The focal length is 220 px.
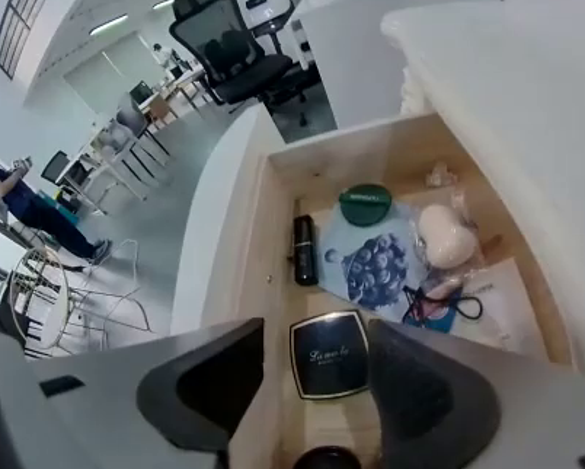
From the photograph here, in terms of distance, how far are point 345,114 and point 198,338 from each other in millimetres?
810

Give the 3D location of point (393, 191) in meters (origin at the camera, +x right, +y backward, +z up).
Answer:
(0.114, -0.230, 0.048)

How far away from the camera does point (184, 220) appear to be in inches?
62.77

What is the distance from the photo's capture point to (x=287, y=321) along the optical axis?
20.7 cm

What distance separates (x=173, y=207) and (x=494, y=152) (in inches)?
79.11

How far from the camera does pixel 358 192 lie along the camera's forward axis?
0.757 feet

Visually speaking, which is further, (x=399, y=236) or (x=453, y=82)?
(x=399, y=236)

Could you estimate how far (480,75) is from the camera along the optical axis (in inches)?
3.33

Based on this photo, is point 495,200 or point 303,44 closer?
point 495,200

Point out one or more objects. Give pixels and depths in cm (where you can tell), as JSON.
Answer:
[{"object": "beige sponge", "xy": [444, 236], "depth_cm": 15.8}, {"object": "square black compact", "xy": [329, 354], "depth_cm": 16.3}, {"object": "hair tie", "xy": [470, 308]}, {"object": "green cap", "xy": [365, 203], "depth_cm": 22.4}, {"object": "black lipstick tube", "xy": [304, 249], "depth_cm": 21.9}]

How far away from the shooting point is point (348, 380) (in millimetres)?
148

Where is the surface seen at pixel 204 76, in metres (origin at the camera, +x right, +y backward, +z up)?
(-0.630, -1.262, 1.067)

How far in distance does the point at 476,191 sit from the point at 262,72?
152.0 cm

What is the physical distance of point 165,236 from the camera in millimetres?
1600

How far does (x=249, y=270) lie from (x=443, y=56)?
0.715 ft

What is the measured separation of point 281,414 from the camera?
16.9 centimetres

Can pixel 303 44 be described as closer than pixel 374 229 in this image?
No

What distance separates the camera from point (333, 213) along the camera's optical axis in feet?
0.80
